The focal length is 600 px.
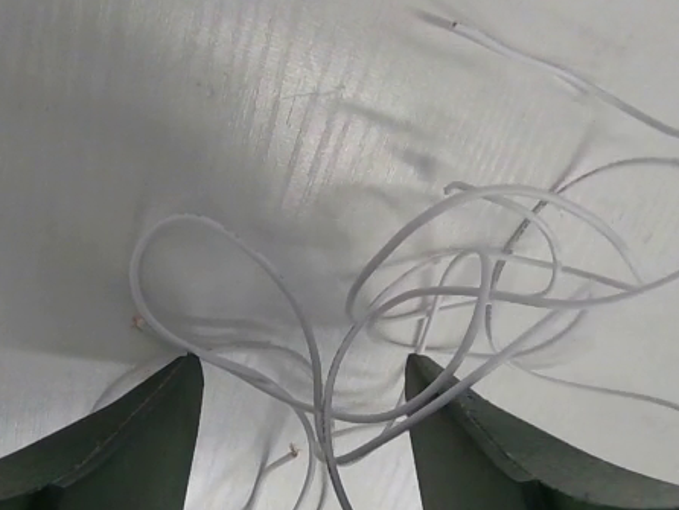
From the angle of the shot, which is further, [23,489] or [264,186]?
[264,186]

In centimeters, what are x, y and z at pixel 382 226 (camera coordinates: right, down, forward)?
(1.1, -0.7, 15.0)

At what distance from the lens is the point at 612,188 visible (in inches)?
6.84

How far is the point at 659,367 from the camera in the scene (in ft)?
0.693

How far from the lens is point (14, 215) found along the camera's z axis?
0.119m

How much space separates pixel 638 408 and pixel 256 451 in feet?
0.464

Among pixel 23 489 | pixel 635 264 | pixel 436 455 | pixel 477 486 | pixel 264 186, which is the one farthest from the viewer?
pixel 635 264

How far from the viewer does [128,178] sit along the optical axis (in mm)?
125

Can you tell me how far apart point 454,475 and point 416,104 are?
0.084 metres

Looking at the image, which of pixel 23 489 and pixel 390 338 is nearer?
pixel 23 489

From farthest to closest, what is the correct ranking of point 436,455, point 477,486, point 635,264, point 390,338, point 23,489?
point 635,264, point 390,338, point 436,455, point 477,486, point 23,489

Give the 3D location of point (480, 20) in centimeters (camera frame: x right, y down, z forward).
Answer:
(3.2, -5.3, 14.2)

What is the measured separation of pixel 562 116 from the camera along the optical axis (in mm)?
159

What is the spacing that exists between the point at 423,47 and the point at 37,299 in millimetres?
102

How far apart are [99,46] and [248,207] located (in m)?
0.044

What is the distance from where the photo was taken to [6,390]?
0.131 meters

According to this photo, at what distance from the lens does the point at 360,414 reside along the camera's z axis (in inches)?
6.68

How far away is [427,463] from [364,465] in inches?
2.43

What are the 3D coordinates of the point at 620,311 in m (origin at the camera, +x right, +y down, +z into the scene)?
(0.089, 0.018, 0.194)

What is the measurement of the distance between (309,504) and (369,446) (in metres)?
0.026

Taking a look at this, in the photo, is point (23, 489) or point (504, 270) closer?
point (23, 489)

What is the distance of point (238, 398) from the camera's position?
0.152 meters

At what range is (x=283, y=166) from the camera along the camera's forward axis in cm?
13.6
